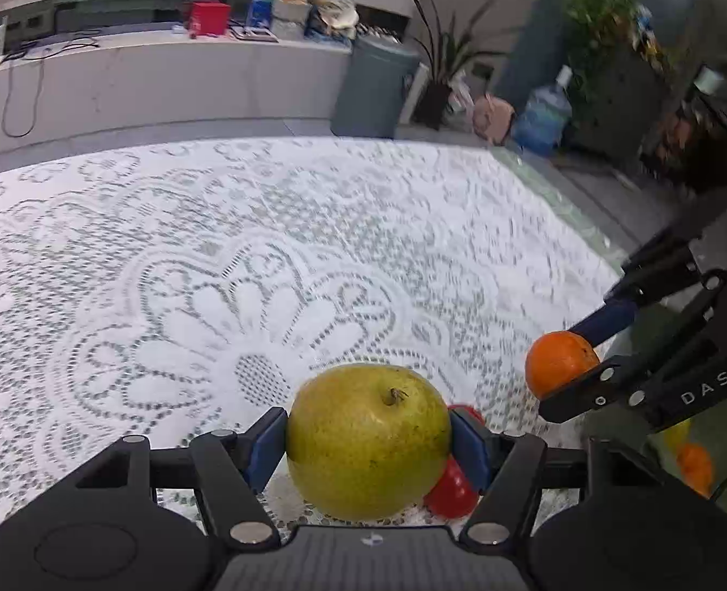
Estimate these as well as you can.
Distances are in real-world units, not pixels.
Query: how far the spot at pixel (604, 9) from the spot at pixel (519, 131)
Result: My estimate is 1.086 m.
Query: what is distance between the spot at pixel (464, 111) and the spot at pixel (188, 68)
Result: ~1.340 m
Query: Can you estimate how far the spot at pixel (631, 394) is from the spot at pixel (548, 310)?
Result: The distance is about 0.212 m.
Query: What distance is the spot at pixel (604, 9) from the camera at?
Result: 1.683 m from the camera.
Query: Depth to the spot at pixel (188, 68), please.
Result: Its depth is about 1.102 m.
Query: How far into the scene is the spot at pixel (631, 394), counting from the camera?
Result: 0.133 m, roughly.
